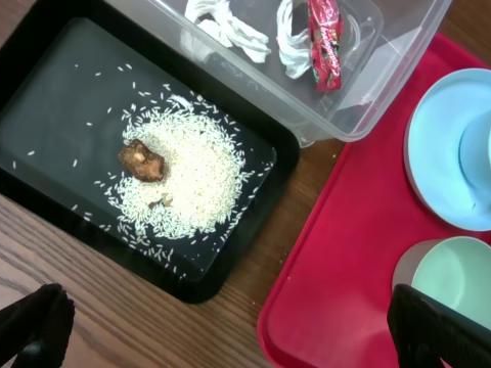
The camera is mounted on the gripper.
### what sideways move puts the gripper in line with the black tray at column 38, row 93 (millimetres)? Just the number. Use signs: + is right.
-182

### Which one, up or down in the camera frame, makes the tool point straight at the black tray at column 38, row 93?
up

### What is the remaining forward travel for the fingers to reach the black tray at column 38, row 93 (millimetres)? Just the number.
247

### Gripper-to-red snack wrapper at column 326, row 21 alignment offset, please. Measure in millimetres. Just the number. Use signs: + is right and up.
[95, 74]

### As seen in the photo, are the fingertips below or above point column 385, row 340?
above

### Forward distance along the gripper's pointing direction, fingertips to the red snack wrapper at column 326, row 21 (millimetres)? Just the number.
294

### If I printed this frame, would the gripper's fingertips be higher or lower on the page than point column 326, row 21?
lower

